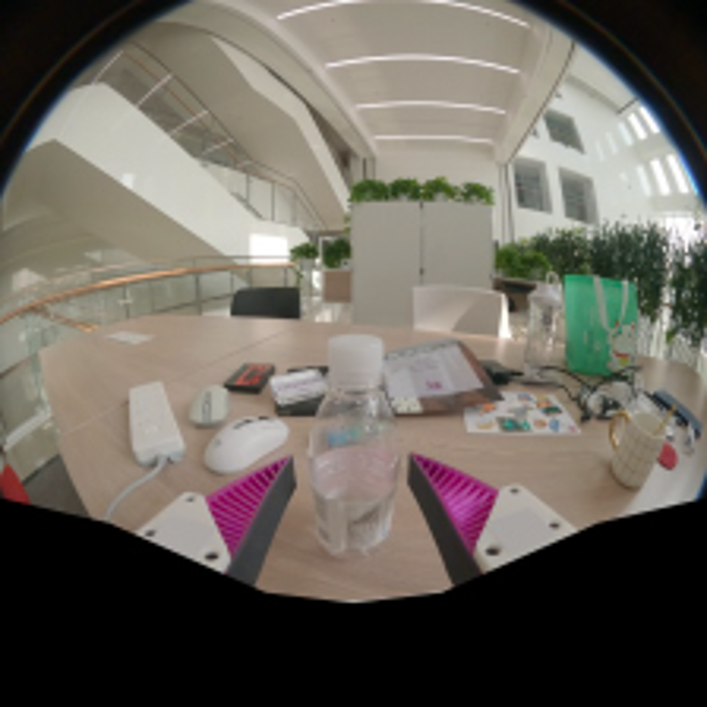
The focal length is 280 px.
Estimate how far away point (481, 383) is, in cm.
43.6
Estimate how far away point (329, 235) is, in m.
7.110
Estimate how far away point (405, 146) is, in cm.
675.2
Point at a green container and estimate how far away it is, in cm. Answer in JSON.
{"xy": [582, 314], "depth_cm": 49.9}
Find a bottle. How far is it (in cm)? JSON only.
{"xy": [355, 462], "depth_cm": 13.8}
